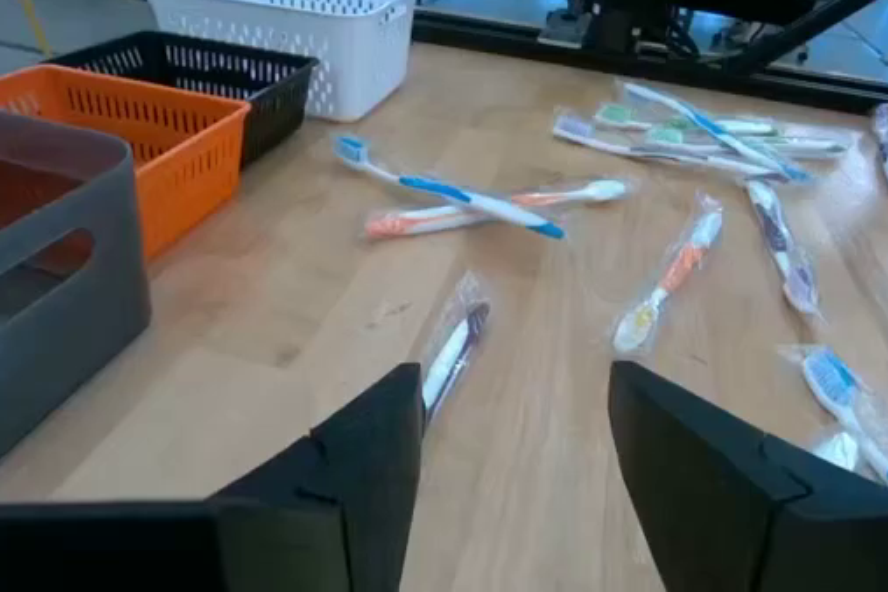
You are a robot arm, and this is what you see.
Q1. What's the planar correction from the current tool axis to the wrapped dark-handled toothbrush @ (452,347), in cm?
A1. left by 1.4, down by 6.4

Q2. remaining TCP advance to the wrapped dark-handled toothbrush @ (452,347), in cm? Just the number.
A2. 14.2

